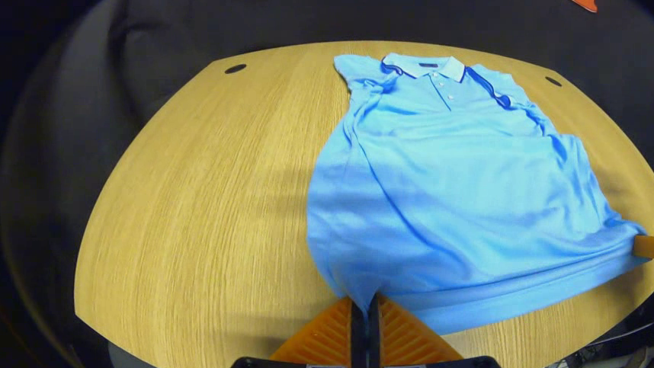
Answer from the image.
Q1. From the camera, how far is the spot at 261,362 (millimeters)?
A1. 67 mm.

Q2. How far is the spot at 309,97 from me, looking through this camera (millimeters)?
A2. 373 mm.

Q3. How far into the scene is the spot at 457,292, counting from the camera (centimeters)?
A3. 15 cm.

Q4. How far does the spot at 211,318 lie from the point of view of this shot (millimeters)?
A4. 177 mm.

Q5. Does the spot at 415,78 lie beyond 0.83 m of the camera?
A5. No.

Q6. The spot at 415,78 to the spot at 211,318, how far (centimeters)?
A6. 48 cm.

